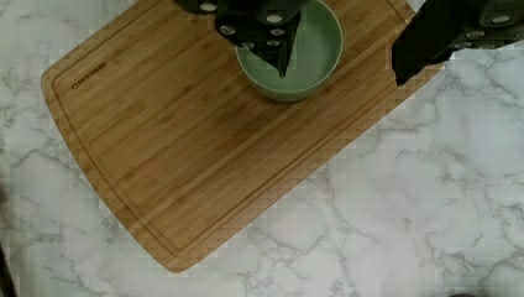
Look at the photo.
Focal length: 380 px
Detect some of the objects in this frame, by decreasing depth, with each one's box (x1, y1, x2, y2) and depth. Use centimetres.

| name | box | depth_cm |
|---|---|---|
| wooden cutting board | [42, 0, 439, 272] | 45.4 |
| green bowl | [236, 0, 342, 101] | 43.2 |

